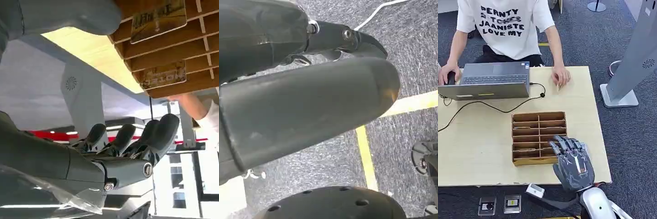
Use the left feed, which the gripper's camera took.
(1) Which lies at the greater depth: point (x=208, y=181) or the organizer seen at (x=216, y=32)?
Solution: point (x=208, y=181)
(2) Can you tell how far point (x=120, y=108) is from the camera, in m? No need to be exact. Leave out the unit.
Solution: 4.22
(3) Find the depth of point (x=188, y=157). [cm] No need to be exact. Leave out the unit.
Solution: 473
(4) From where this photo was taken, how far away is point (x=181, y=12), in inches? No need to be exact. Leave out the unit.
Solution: 7
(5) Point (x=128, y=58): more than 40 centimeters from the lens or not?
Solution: no
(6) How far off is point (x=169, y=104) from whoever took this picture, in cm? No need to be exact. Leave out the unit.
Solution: 397
